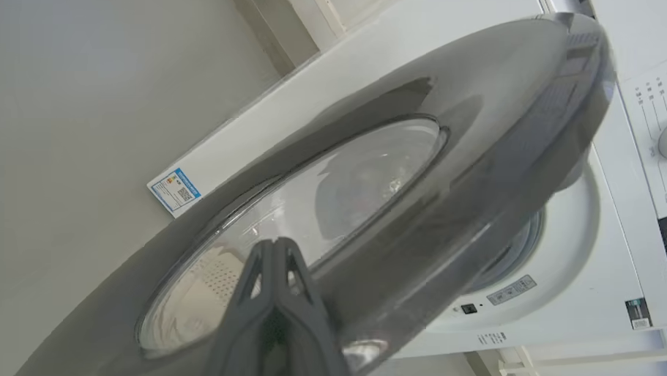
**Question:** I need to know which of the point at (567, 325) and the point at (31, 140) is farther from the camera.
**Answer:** the point at (567, 325)

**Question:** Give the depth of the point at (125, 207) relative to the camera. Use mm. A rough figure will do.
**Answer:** 612 millimetres

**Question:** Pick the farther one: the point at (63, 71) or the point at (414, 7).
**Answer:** the point at (63, 71)

